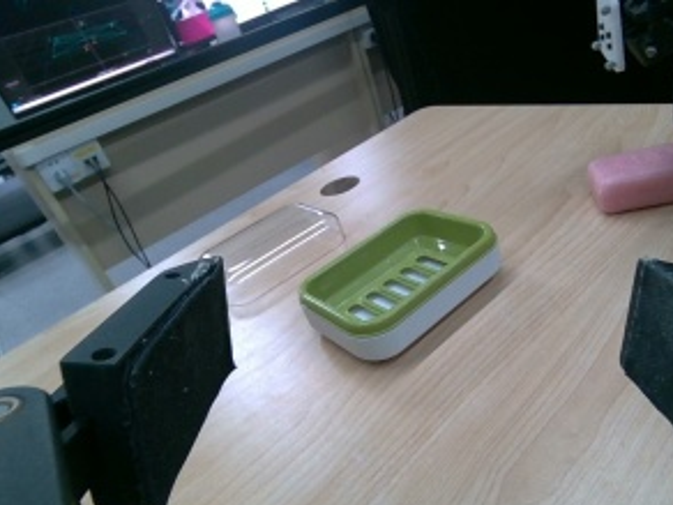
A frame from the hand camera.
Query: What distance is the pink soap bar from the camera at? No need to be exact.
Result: Approximately 0.36 meters
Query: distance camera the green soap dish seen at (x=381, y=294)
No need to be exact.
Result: Approximately 0.37 meters
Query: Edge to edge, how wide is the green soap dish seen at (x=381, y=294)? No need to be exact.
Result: Approximately 0.13 meters
